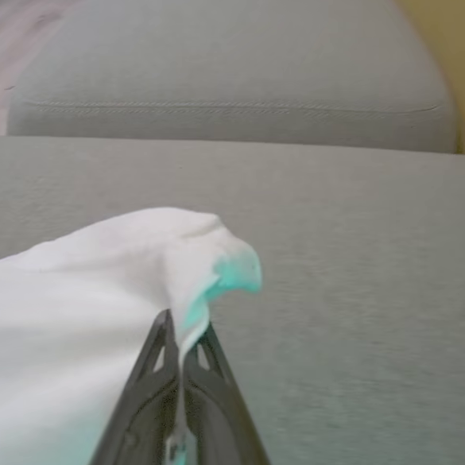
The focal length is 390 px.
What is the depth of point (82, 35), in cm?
52.6
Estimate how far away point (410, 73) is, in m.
0.449
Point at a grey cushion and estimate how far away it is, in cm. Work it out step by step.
Position in the image: (209, 56)
Endpoints: (46, 47), (433, 62)
Size in the image = sqrt((433 - 46)**2 + (62 - 47)**2) = 387 px
Physical size ~ 49.7 cm
Depth = focal length * physical size / size in the image = 390 * 49.7 / 387 = 50.1 cm
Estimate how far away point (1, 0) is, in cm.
189.8
